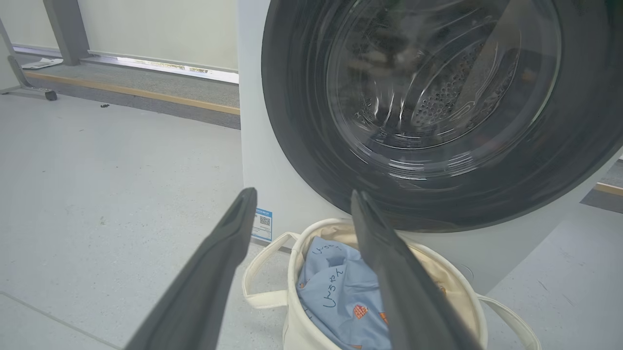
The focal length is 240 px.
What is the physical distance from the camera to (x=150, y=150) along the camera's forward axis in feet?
3.29

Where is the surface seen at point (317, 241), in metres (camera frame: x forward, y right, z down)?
(0.449, 0.014, 0.138)

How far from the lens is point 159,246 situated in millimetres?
628

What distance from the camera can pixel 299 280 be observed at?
0.38m

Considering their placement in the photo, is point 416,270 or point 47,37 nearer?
point 416,270

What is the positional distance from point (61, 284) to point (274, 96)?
0.64 m

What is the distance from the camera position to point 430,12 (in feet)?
1.04

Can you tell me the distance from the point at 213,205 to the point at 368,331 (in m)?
0.60

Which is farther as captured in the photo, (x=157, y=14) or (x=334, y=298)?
(x=157, y=14)

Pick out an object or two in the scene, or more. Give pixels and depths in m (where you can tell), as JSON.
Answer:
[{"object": "white front-loading washing machine", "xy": [253, 160], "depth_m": 0.502}, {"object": "clear glass window", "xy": [438, 97]}]

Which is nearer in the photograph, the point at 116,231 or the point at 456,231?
the point at 456,231

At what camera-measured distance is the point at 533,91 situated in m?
0.32

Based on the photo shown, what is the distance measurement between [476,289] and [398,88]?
50.4cm

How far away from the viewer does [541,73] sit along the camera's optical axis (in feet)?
1.00

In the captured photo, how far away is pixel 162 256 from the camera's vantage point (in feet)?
1.98

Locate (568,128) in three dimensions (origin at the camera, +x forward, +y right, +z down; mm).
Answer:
(297, 337, -51)

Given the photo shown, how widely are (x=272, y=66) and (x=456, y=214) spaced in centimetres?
37.7

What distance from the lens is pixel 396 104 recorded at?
15.72 inches
